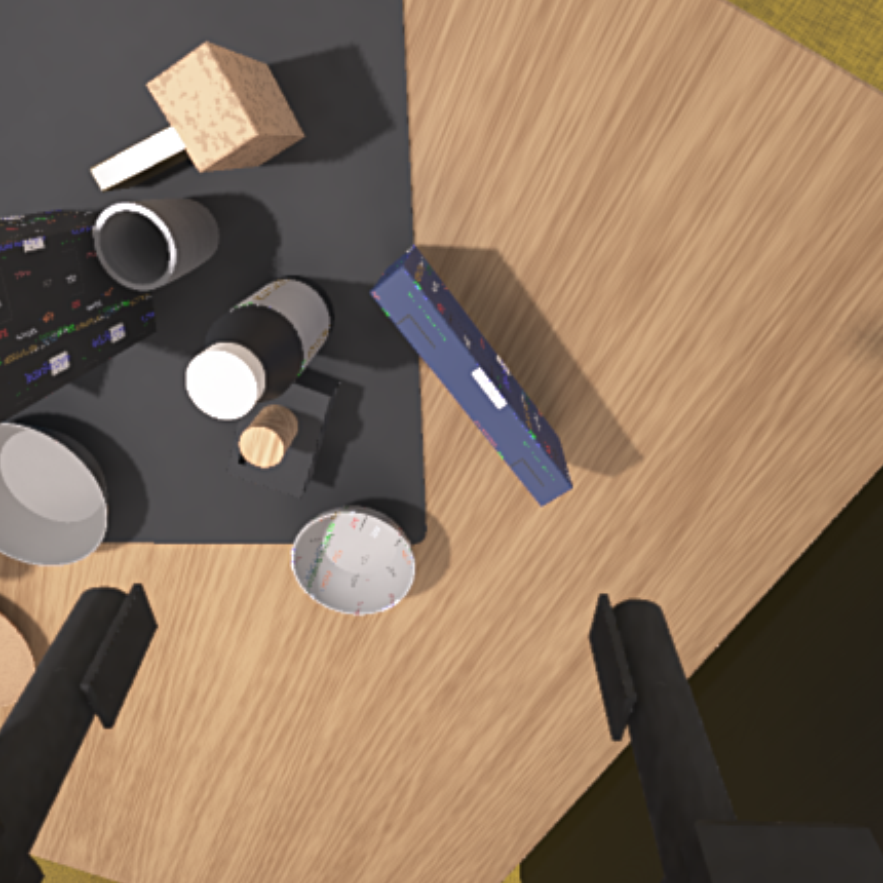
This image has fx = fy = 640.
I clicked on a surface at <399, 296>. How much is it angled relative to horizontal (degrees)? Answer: about 0°
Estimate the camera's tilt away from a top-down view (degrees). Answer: about 24°
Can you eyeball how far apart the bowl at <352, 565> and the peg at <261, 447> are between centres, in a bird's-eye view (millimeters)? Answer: about 107 mm
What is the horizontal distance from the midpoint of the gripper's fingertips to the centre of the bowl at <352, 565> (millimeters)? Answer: about 188 mm
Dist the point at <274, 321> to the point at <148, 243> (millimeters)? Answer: about 116 mm
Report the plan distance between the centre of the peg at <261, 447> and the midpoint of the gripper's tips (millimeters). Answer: about 128 mm
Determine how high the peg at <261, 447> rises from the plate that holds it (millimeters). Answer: about 34 mm
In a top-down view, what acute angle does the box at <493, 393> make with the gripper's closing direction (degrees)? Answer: about 51°
